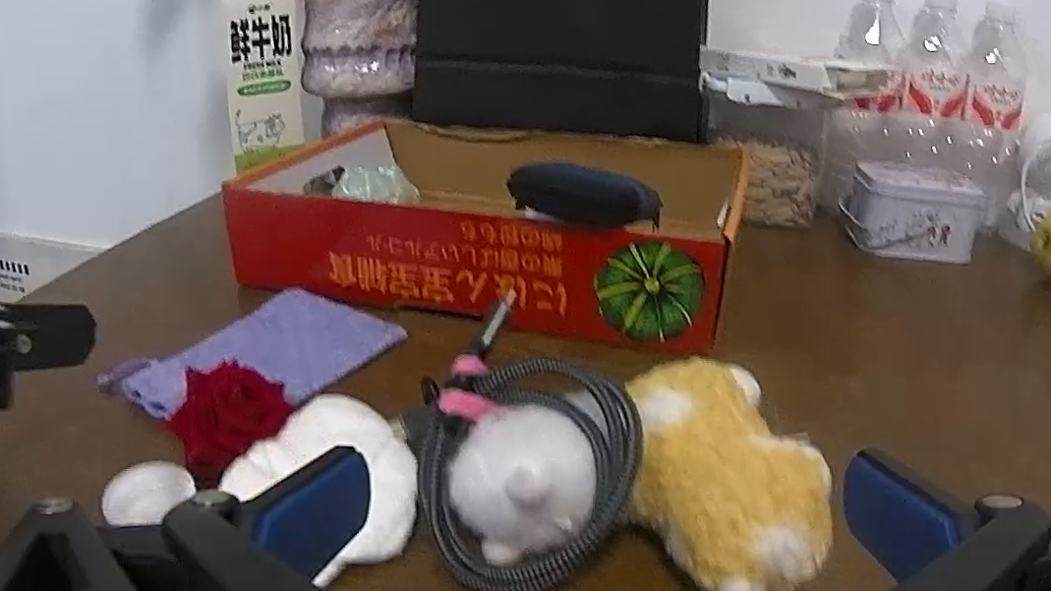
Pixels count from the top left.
To move the plush toy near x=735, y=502 farther from the middle of the picture, which way would it have to go, left or right? Right.
If every pixel's x were replaced by width minus x, which side would the plush toy land on, left or right? Left.
